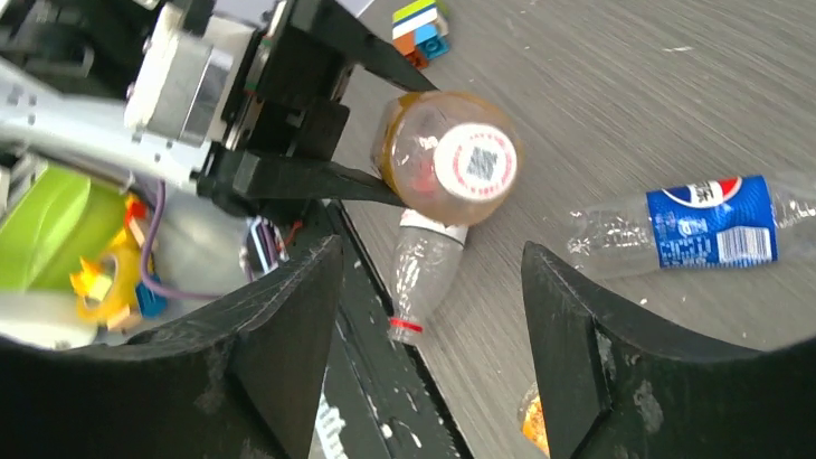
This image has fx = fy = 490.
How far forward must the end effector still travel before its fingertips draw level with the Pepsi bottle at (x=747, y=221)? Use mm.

111 mm or so.

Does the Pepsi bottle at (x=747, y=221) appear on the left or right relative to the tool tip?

My answer: right.

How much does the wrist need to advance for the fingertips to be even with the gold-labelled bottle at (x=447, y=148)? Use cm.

The gold-labelled bottle at (x=447, y=148): 5.1 cm.

